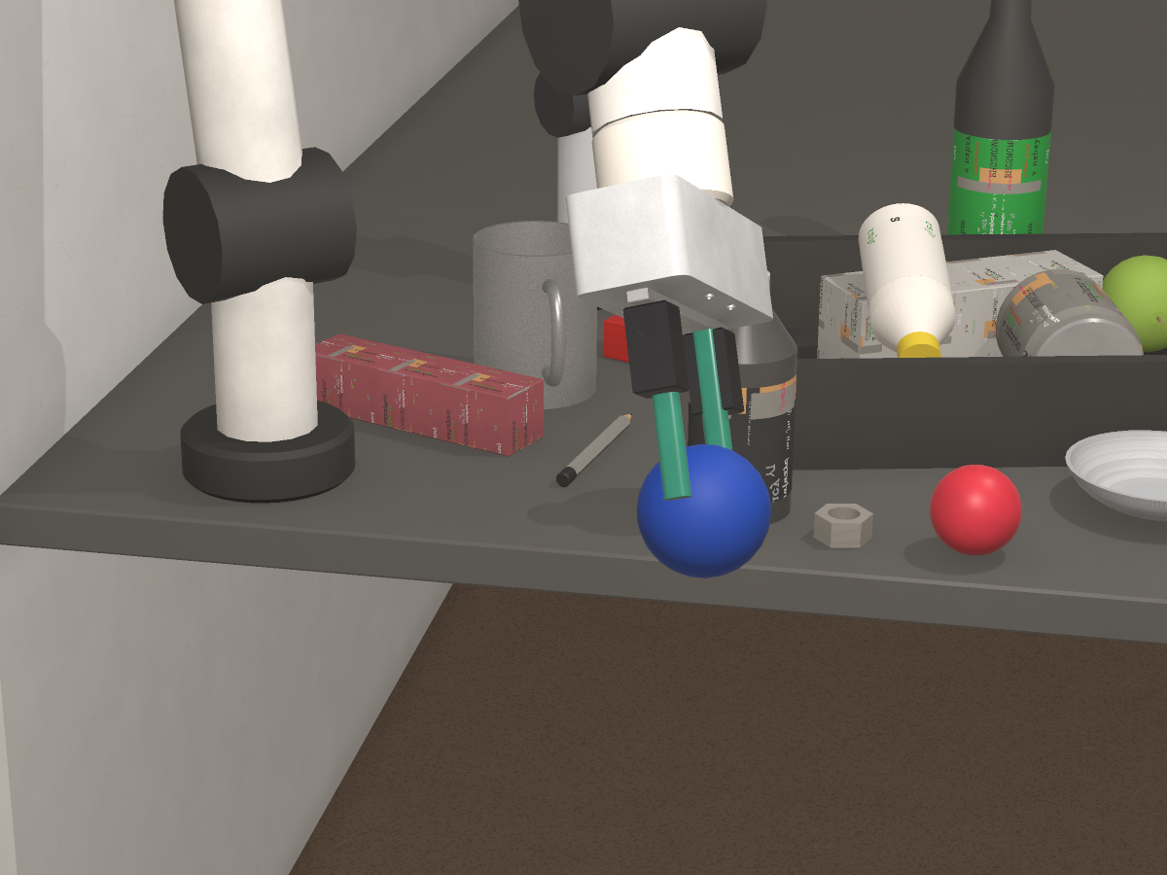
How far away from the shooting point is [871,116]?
2604mm

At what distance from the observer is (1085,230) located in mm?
2214

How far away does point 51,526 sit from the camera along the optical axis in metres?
1.610

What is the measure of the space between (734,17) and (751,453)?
38.0cm

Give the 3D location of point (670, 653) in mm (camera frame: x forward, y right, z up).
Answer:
(2827, 99, -247)

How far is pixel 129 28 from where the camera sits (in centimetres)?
179.4

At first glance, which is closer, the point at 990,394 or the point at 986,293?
the point at 990,394

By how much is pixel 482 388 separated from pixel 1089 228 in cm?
75.6

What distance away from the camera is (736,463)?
1.217m

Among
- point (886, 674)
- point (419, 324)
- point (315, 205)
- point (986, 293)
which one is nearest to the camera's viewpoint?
point (315, 205)

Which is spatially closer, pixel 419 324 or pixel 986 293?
pixel 986 293

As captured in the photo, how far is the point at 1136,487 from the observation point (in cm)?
164.2

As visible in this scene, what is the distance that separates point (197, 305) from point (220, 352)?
386 mm

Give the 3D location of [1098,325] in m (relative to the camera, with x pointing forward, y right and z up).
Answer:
(1.711, 0.356, 0.078)

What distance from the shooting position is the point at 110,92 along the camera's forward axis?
176.5cm

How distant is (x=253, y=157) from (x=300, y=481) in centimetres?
21.3

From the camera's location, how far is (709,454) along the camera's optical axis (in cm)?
121.7
